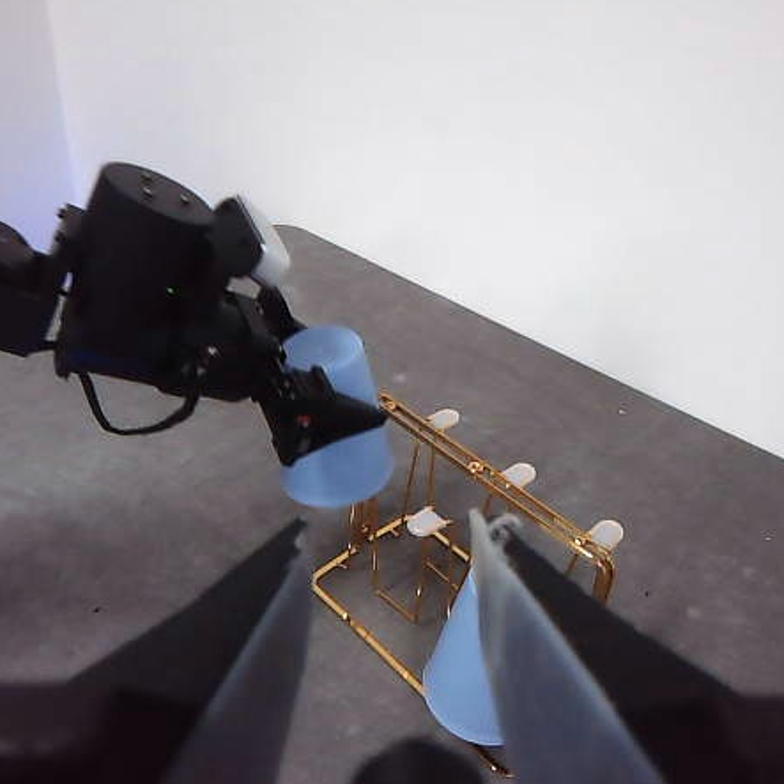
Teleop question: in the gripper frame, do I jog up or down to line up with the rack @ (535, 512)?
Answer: Down
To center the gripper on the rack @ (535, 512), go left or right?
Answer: Right
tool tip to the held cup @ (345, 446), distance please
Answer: 375 millimetres
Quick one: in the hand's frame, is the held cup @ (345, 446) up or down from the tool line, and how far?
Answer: Down 148 millimetres
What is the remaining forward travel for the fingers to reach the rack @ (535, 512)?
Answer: 368 millimetres
